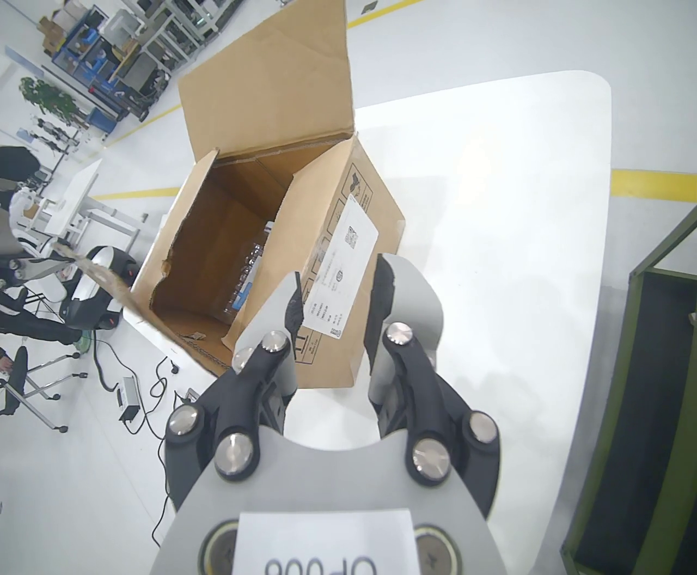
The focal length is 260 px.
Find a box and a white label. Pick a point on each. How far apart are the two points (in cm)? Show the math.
Box: at (279, 152), depth ≈ 28.0 cm
White label: at (342, 268), depth ≈ 25.6 cm
Offset across the image ≈ 14.3 cm
Depth offset = 28.0 − 25.6 = 2.4 cm
Distance = √(offset across the image² + depth offset²) = √(14.3² + 2.4²) = 14.5 cm
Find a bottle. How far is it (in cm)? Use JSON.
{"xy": [248, 262], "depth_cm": 48.0}
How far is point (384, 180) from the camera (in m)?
0.41
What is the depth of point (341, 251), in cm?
24.8
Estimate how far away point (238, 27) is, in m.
3.38
